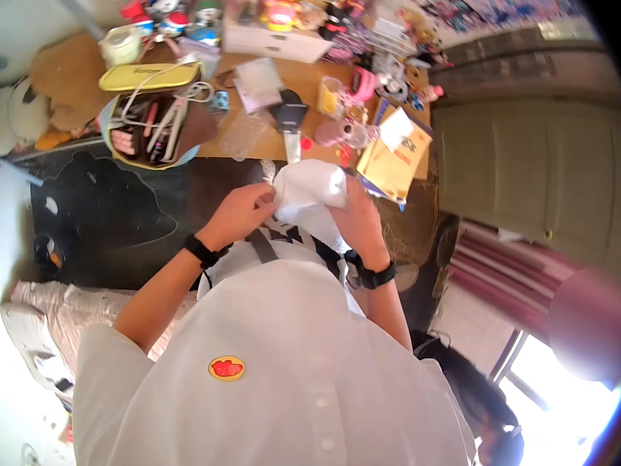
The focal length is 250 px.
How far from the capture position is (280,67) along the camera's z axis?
21.40 inches

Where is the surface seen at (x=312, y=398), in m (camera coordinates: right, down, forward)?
(0.007, 0.138, 0.176)

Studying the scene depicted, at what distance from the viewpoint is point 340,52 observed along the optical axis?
53.7 cm

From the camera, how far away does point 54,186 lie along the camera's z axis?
845 millimetres

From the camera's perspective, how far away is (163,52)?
472mm

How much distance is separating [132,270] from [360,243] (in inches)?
53.64

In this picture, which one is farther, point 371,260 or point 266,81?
point 266,81

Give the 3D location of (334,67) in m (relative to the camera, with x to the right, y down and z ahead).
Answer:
(0.087, -0.461, 0.589)

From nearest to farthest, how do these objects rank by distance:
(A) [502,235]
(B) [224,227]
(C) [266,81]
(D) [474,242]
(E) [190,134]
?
(B) [224,227]
(E) [190,134]
(C) [266,81]
(A) [502,235]
(D) [474,242]

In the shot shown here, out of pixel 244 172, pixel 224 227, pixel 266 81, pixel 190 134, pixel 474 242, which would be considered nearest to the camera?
pixel 224 227

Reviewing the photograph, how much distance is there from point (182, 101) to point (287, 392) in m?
0.55

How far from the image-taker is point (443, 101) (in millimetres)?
1432

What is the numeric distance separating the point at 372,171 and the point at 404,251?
1280 mm

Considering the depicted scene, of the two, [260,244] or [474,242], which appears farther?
[474,242]

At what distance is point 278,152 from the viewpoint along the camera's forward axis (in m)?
0.62

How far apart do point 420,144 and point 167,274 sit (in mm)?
809

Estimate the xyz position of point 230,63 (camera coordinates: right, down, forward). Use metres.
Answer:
(-0.185, -0.429, 0.498)

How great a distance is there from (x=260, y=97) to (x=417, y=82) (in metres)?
0.54

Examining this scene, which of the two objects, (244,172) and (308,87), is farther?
(244,172)

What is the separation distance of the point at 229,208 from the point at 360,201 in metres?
0.21

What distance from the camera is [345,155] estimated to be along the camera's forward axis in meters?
0.70

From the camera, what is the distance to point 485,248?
1578 millimetres

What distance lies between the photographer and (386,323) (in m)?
0.41
